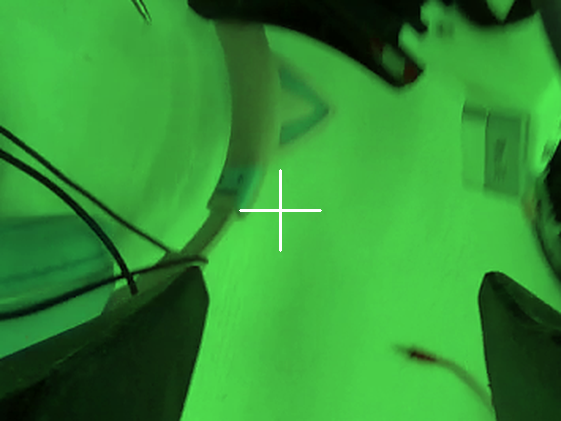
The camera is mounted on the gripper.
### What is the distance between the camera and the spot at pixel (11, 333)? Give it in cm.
20.7

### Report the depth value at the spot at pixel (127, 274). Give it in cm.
24.2

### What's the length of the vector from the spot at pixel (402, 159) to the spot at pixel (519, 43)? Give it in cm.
19.3

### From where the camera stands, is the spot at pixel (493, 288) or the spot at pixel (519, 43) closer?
spot at pixel (493, 288)

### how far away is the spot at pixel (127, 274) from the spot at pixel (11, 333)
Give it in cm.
4.6

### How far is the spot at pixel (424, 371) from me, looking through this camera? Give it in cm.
40.7

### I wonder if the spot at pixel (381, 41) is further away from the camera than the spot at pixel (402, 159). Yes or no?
No.

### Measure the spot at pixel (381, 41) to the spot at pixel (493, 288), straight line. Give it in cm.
11.0

